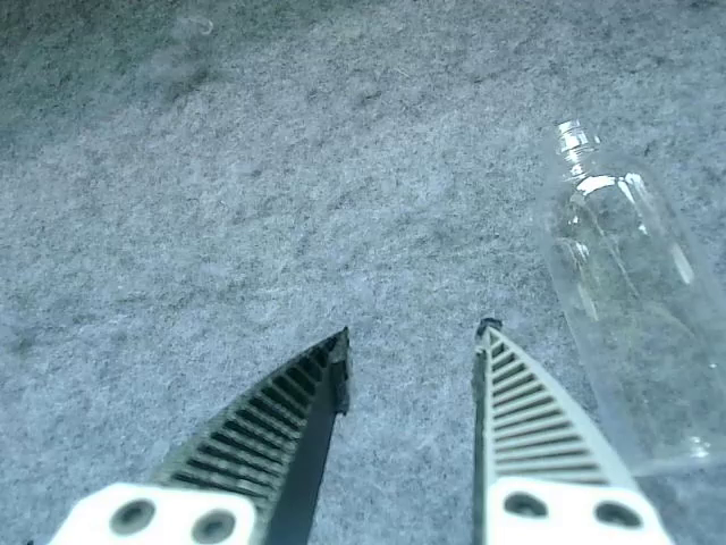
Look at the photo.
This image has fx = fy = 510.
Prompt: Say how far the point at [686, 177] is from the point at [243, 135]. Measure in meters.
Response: approximately 0.178 m

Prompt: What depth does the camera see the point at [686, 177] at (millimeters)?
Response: approximately 184 mm

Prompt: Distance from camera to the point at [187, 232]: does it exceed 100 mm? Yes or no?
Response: yes

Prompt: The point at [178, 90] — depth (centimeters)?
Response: approximately 25.0 cm

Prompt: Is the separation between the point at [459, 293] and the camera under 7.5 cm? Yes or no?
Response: no

